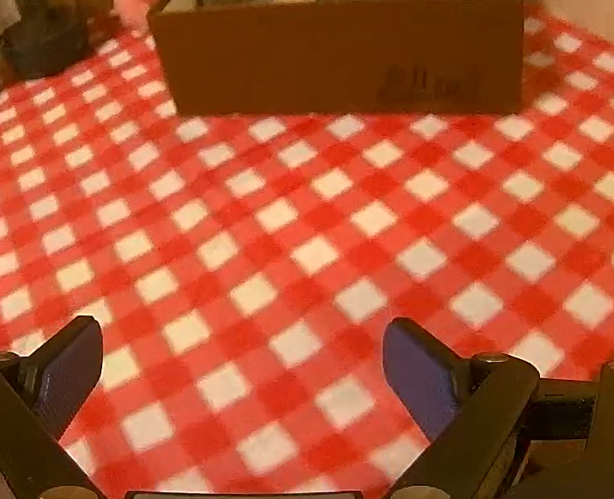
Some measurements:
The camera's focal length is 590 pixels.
Can you see whether the point at (397, 257) or the point at (405, 82) is farther from the camera?

point at (405, 82)

Can you see whether the point at (416, 277) or the point at (315, 38) is farther from the camera?

point at (315, 38)

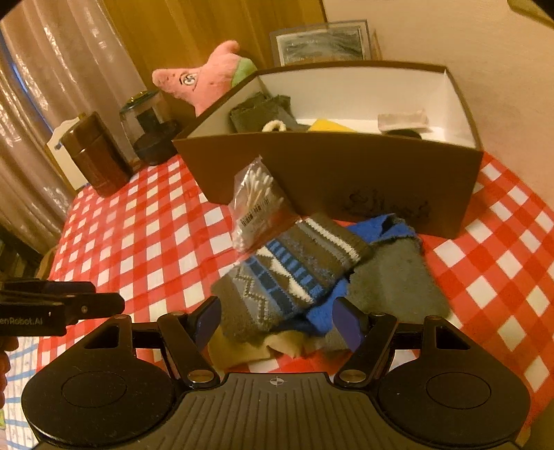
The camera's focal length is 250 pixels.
Can you see whether the point at (307, 19) or the point at (216, 203) is farther from the camera?

point at (307, 19)

Can you see whether the point at (273, 104) or the point at (120, 187) is farther from the camera?

point at (120, 187)

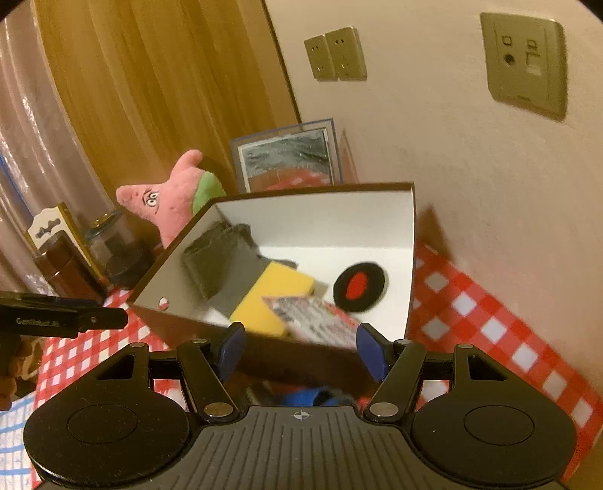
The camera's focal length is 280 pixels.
Can you see whether the point at (358, 370) or the point at (293, 106) is farther from the camera?

point at (293, 106)

Can you see whether the point at (178, 373) or the point at (177, 185) is farther from the camera?

point at (177, 185)

